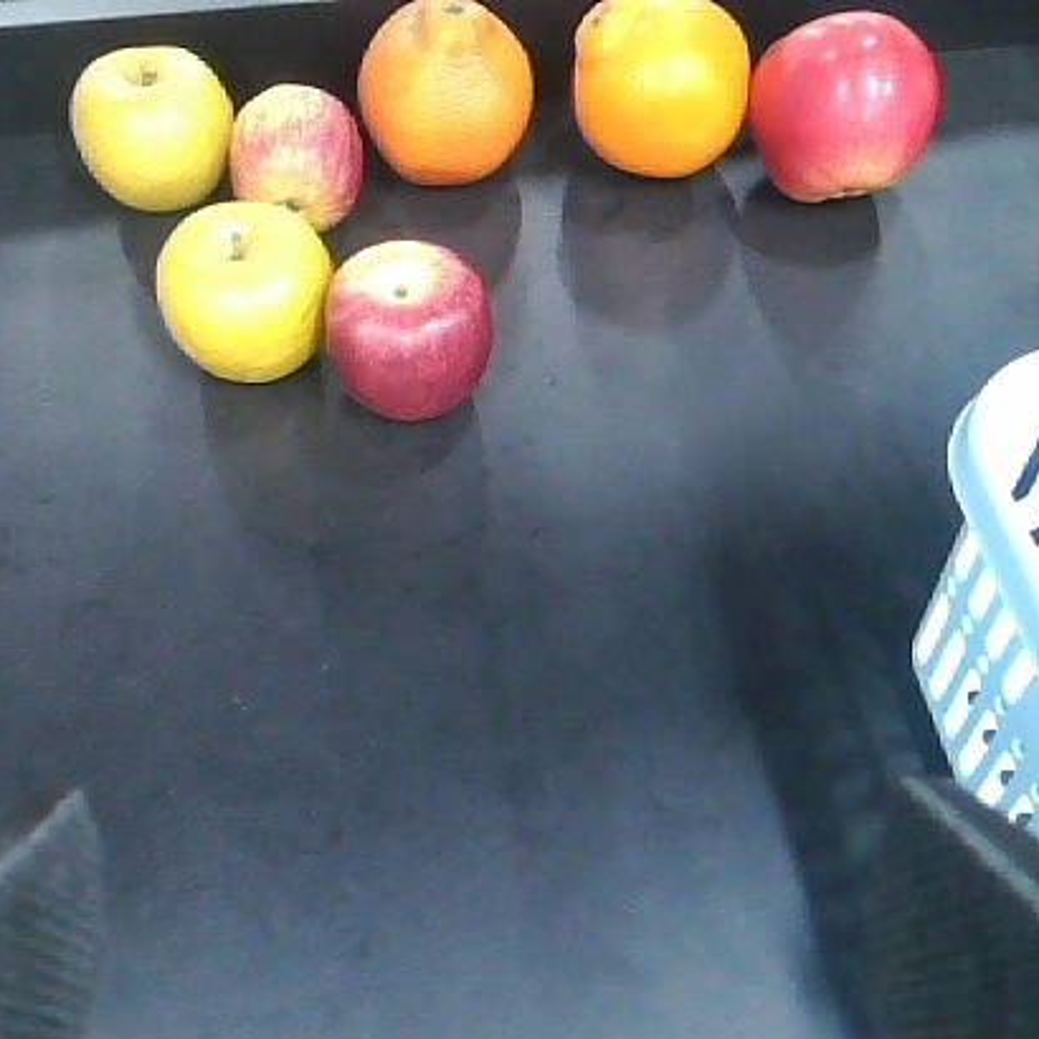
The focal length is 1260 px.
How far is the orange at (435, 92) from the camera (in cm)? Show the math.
Real size ≈ 9.0 cm
Endpoints: (358, 92), (533, 92)
Apparent size = 533 − 358 = 175 px
Distance = focal length × real size ÷ apparent size = 1260 × 9.0 ÷ 175 = 64.8 cm
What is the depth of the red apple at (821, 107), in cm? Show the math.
Real size ≈ 9.3 cm
Endpoints: (748, 120), (940, 88)
Apparent size = √((940 − 748)² + (120 − 88)²) = 195 px
Distance = focal length × real size ÷ apparent size = 1260 × 9.3 ÷ 195 = 60.1 cm
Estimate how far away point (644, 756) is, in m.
0.495
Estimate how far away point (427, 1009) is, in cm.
44.0
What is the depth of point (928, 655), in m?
0.485
